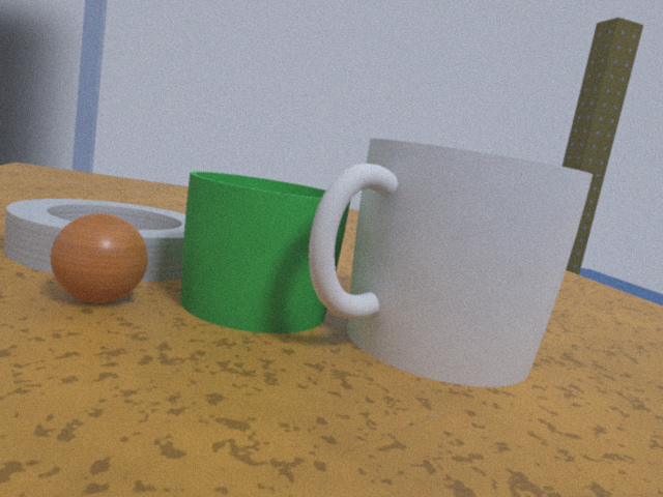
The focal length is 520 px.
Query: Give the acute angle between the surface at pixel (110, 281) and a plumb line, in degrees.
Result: approx. 15 deg
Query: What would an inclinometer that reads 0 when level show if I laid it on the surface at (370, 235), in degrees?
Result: approx. 87 deg
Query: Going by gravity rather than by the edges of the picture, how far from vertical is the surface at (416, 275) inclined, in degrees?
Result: approx. 3 deg
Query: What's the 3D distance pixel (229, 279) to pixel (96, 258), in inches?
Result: approx. 2.1 inches
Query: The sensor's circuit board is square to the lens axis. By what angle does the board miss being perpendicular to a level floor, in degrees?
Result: approx. 10 deg
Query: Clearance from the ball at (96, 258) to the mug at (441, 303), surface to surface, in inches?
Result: approx. 3.1 inches
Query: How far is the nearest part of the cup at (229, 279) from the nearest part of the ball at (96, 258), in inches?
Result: approx. 0.6 inches
